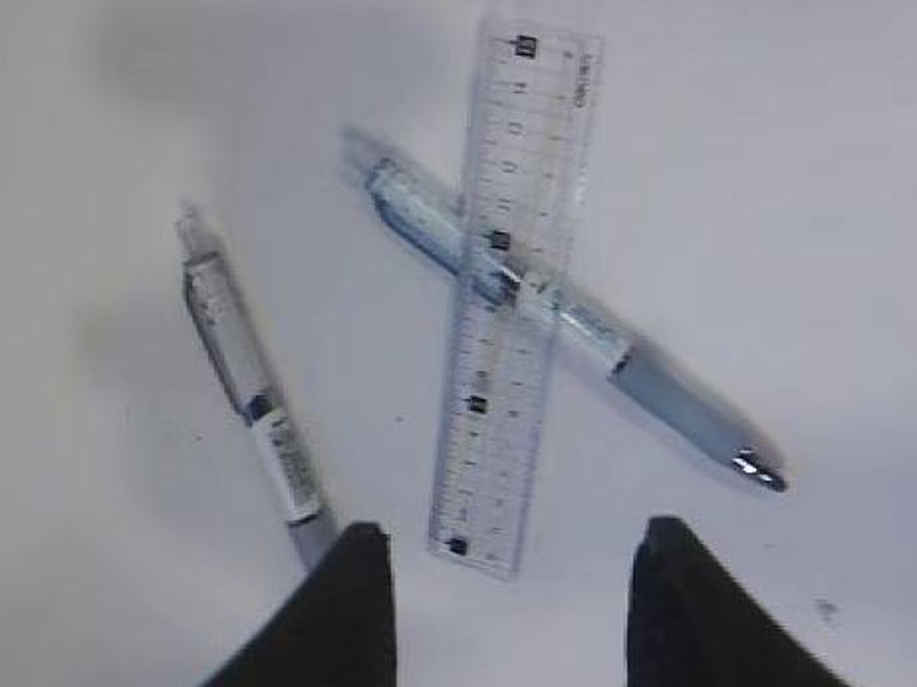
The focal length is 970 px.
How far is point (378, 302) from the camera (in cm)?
28.1
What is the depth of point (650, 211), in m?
0.26
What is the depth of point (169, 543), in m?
0.32
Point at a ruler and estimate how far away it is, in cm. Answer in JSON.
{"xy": [538, 72], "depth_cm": 25.0}
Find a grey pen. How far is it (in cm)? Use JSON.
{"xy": [217, 306], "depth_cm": 28.5}
